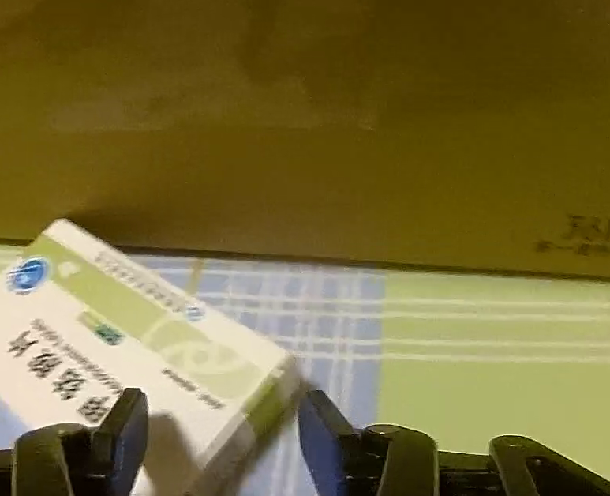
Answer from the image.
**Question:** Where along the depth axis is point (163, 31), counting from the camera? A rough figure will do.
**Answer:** Around 6 inches.

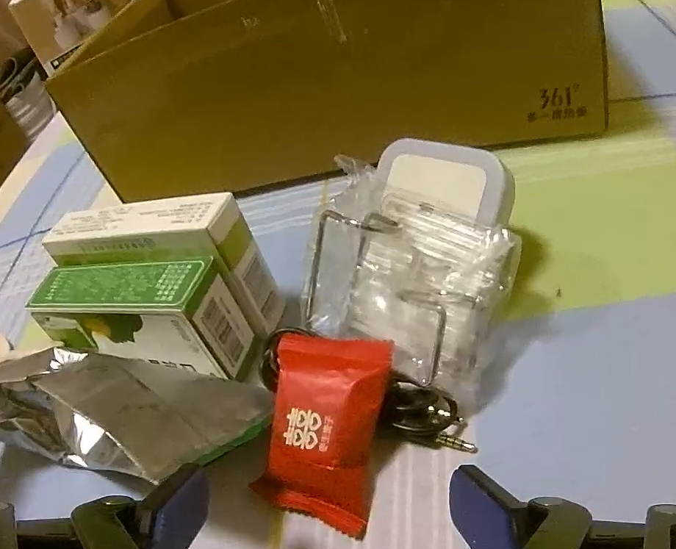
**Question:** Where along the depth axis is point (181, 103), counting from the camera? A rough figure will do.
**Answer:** Around 12 inches.

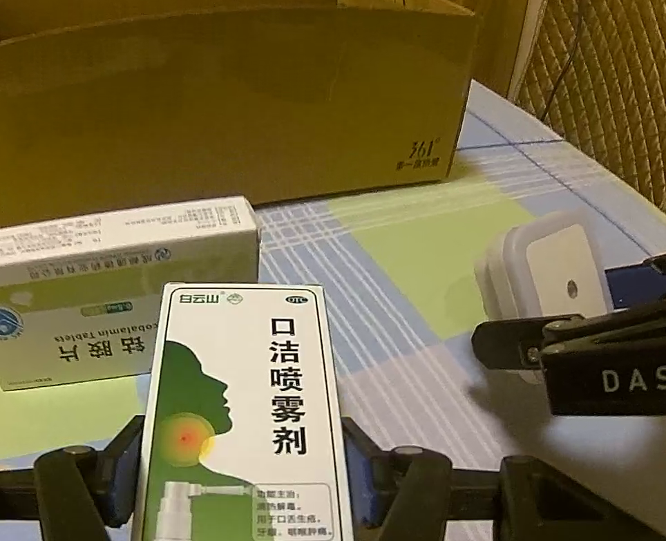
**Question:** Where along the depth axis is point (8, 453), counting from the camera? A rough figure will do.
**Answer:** Around 7 inches.

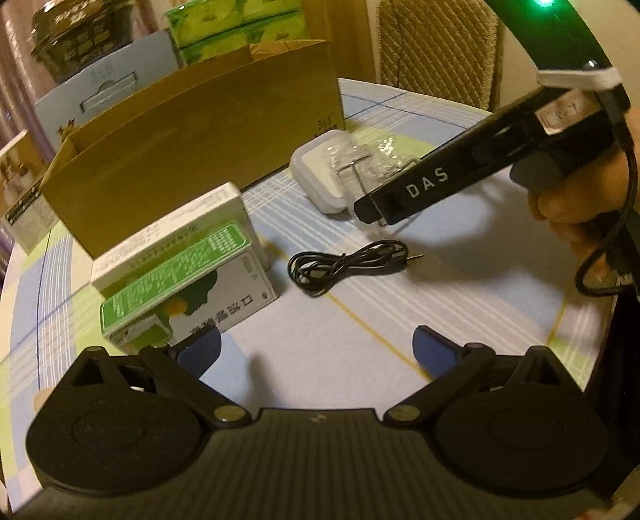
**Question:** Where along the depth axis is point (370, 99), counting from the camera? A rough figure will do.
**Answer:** Around 18 inches.

